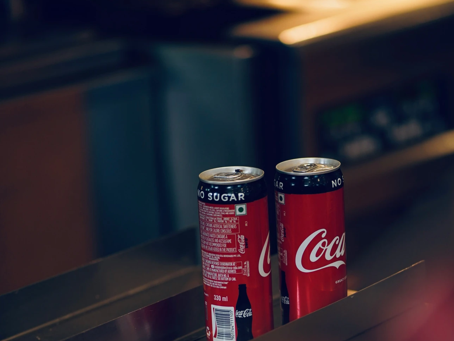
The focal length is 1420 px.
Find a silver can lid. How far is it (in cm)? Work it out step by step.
Pixel: (231, 174)
Endpoints: (199, 176), (263, 172)
Span in pixels = √((263 - 199)² + (176 - 172)²) = 64 px
Physical span ≈ 5.3 cm
Distance = focal length · physical span / span in pixels = 1420 · 5.3 / 64 = 117.6 cm
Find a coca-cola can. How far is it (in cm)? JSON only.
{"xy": [234, 255], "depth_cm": 115.7}
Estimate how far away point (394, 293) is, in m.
1.272
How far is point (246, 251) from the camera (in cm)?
115.9
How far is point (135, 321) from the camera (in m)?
1.221
